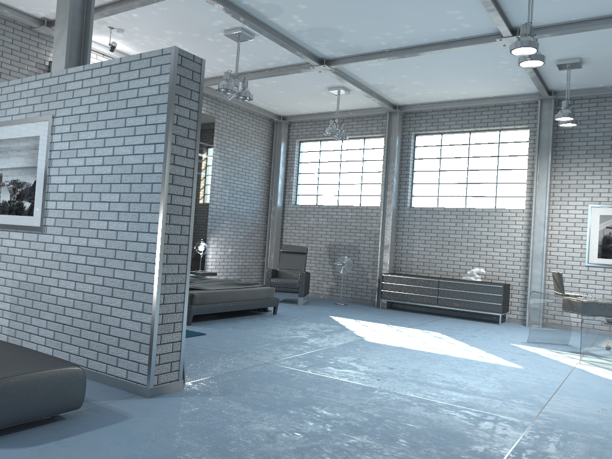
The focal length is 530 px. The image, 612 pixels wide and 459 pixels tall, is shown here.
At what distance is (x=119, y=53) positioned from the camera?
841 cm

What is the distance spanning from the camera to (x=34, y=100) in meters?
4.75

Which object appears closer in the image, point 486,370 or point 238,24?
point 486,370

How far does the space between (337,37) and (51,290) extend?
496cm

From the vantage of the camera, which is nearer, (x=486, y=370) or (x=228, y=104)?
(x=486, y=370)

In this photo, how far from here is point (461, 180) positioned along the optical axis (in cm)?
1017

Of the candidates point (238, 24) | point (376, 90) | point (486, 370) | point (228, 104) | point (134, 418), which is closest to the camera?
point (134, 418)

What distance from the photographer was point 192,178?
3977mm

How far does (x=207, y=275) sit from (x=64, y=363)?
646 cm

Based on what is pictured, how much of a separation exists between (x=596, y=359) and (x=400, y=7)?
4631 mm

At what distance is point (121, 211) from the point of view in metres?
4.00

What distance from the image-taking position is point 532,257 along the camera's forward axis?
897cm

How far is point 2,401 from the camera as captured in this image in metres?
2.83

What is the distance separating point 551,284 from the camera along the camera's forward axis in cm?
902

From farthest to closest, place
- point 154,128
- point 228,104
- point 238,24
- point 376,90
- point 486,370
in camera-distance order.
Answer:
point 228,104, point 376,90, point 238,24, point 486,370, point 154,128

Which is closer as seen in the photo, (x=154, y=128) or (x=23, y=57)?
(x=154, y=128)

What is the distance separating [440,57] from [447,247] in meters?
3.72

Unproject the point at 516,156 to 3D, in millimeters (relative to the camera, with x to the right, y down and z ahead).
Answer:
(3830, -1331, 9635)

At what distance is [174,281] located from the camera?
152 inches

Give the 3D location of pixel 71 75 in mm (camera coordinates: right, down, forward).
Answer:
(-1975, -1301, 4463)

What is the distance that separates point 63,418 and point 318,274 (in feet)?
28.0

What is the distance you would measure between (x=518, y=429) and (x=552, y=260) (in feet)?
20.2

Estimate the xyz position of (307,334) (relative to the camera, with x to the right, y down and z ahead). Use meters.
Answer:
(0.02, 1.34, 6.76)
